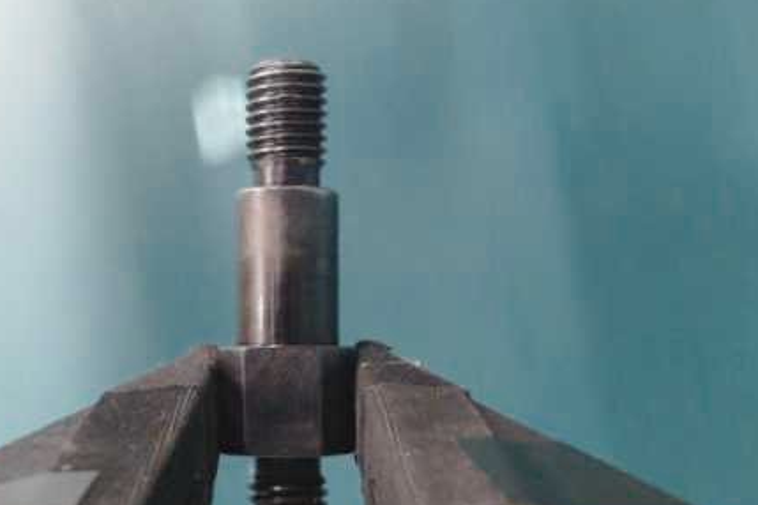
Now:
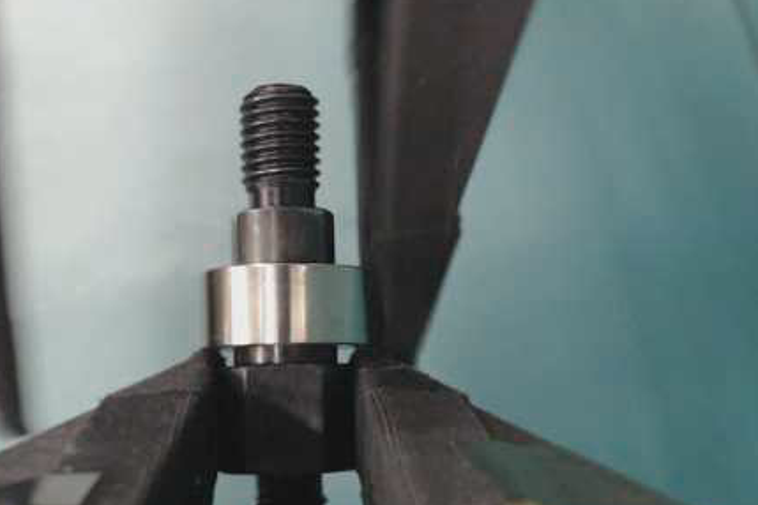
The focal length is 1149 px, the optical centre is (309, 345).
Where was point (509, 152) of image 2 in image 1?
out of view
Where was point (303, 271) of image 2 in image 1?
moved
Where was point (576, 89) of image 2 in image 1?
out of view
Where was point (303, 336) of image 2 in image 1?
moved
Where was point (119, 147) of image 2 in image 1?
out of view
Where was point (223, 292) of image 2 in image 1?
moved
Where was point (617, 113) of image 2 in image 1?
out of view
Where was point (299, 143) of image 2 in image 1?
moved
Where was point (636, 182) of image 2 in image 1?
out of view
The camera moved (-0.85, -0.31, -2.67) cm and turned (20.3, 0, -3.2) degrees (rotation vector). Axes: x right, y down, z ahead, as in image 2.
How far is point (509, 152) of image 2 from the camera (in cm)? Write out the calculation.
In image 1: out of view, so can't triangulate
Depth ≈ 31.3 cm
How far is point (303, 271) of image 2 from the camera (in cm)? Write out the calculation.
In image 1: it moved, so can't triangulate
Depth ≈ 15.3 cm
